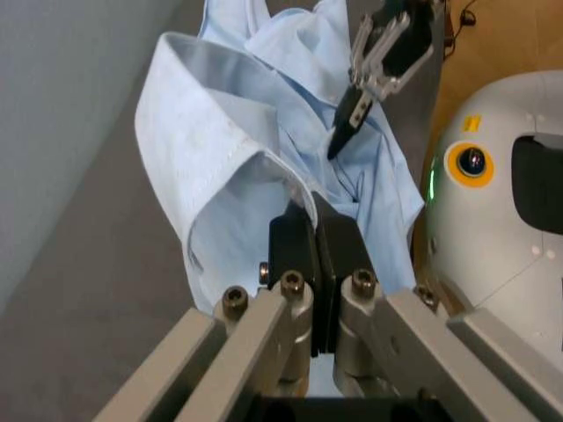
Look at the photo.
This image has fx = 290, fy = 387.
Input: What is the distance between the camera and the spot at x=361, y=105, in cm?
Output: 31.0
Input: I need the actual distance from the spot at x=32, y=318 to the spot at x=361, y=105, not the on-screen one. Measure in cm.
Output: 50.0
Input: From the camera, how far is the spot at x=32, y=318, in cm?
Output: 41.0
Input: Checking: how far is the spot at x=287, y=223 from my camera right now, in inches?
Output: 5.0
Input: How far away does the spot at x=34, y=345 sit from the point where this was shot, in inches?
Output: 15.3
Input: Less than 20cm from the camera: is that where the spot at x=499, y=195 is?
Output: no
